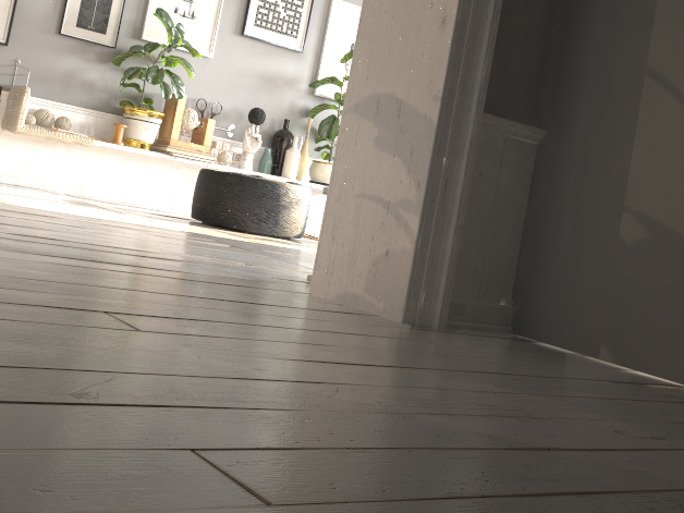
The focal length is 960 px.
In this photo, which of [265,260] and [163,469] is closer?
[163,469]

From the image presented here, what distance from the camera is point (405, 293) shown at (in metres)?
2.55

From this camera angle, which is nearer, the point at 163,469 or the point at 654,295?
the point at 163,469

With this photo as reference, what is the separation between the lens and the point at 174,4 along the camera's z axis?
6.75 meters

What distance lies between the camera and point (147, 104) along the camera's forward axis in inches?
257

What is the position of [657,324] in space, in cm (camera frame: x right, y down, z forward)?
(78, 16, 248)

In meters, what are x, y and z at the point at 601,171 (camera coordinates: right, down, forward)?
(0.71, -0.23, 2.65)

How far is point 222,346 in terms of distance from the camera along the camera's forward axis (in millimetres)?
1683

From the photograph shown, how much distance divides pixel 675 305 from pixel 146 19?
506 centimetres

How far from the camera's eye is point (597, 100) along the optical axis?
2677 millimetres

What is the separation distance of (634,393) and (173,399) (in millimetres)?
1216

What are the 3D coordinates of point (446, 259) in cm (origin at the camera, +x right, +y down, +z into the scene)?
(27, 1, 259)

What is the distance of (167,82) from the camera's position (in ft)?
22.4

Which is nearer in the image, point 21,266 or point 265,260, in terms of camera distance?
point 21,266

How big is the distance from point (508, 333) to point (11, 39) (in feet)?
14.8

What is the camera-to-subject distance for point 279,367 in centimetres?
159

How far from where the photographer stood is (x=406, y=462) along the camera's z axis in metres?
1.15

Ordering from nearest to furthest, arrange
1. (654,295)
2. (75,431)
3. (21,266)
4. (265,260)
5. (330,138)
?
(75,431), (21,266), (654,295), (265,260), (330,138)

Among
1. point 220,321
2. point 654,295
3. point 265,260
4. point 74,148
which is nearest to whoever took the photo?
point 220,321

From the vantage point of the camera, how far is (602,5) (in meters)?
2.69

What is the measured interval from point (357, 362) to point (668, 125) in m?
1.19

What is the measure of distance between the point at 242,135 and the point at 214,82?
0.48 meters

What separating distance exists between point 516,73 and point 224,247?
71.9 inches
